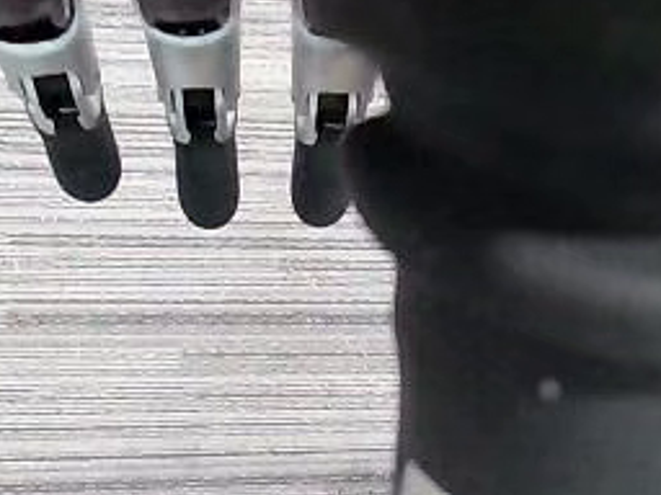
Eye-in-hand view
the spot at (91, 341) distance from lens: 575 millimetres.
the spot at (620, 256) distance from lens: 54 millimetres.
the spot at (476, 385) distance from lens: 60 millimetres.
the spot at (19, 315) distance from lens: 576 millimetres.
